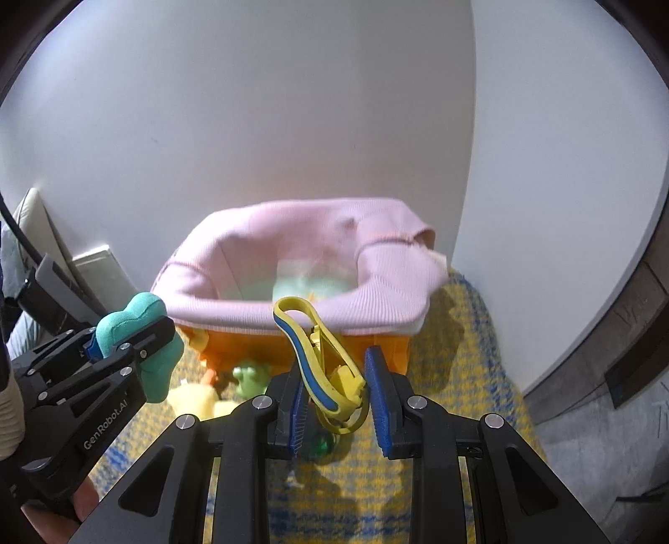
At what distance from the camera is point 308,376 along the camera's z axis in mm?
93

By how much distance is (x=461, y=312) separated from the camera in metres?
0.340

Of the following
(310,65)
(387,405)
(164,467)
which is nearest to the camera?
(164,467)

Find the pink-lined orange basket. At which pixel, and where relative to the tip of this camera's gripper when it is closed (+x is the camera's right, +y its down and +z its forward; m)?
[376, 301], offset (0.029, -0.024, 0.066)

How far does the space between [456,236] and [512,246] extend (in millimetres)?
197

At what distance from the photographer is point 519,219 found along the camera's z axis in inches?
9.69

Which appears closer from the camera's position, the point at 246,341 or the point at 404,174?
the point at 246,341

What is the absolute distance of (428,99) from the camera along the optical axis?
0.290 meters

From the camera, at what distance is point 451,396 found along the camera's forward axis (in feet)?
0.839

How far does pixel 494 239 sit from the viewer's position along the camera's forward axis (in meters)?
0.319

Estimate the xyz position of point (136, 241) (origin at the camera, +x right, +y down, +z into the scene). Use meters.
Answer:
(-0.500, -0.108, 0.488)

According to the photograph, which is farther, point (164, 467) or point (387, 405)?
point (387, 405)

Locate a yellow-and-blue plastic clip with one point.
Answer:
(322, 359)

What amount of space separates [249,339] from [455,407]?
241 mm

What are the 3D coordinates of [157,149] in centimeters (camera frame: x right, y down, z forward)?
(-33.3, -25.2, 33.8)

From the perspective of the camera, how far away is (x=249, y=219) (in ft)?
1.051

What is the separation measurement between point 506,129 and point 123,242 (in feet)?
2.681

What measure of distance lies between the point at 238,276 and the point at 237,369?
0.442 feet

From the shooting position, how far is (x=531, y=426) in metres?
0.204
